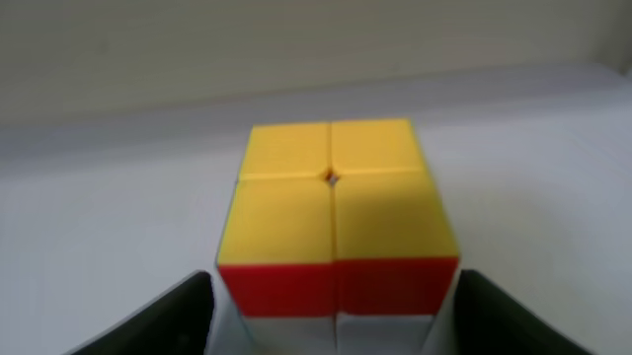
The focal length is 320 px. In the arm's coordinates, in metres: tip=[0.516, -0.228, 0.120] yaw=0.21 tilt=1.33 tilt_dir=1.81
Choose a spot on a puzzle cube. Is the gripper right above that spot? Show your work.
Puzzle cube: at (340, 213)
Going straight down, the gripper lands at: (315, 279)
Offset right in the image: about 0.009 m
Offset up in the image: about 0.006 m
Image right, in the arm's axes = (cos(yaw), sin(yaw)) = (cos(0.21), sin(0.21)) = (0.978, 0.208)
Image up, in the arm's axes = (-sin(yaw), cos(yaw)) = (-0.208, 0.978)
Move = offset right * image right + offset up * image up = 0.009 * (0.978, 0.208) + 0.006 * (-0.208, 0.978) = (0.008, 0.008) m
Target = tip + move = (0.516, -0.228) + (0.008, 0.008) = (0.524, -0.220) m
Distance to move = sqrt(0.008^2 + 0.008^2) = 0.011 m
Lined up (within 0.02 m)? 0.011 < 0.02, so yes
